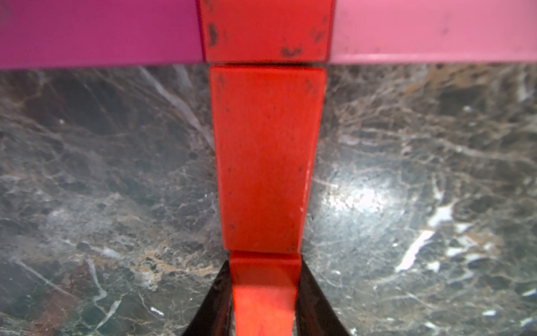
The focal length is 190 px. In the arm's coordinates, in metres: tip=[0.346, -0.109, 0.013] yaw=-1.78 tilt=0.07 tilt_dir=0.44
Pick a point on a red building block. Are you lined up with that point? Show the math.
Red building block: pixel (265, 279)
Going straight down, the gripper lands at: (264, 269)
Offset right in the picture: about 0.001 m
Offset up in the picture: about 0.011 m, after correcting for the viewing angle (in raw pixels, the point is below the landing spot)
Picture right, in the arm's axes = (cos(yaw), sin(yaw)) = (cos(-1.78), sin(-1.78)) = (-0.208, -0.978)
Picture up, in the arm's axes = (-sin(yaw), cos(yaw)) = (0.978, -0.208)
Move = offset right * picture right + offset up * picture up = 0.001 * (-0.208, -0.978) + 0.011 * (0.978, -0.208) = (0.011, -0.003) m
Goal = tip + move = (0.346, -0.109) + (0.011, -0.003) = (0.357, -0.112) m
Distance to move = sqrt(0.011^2 + (-0.003)^2) = 0.011 m
Lined up (within 0.02 m)? 0.011 < 0.02, so yes
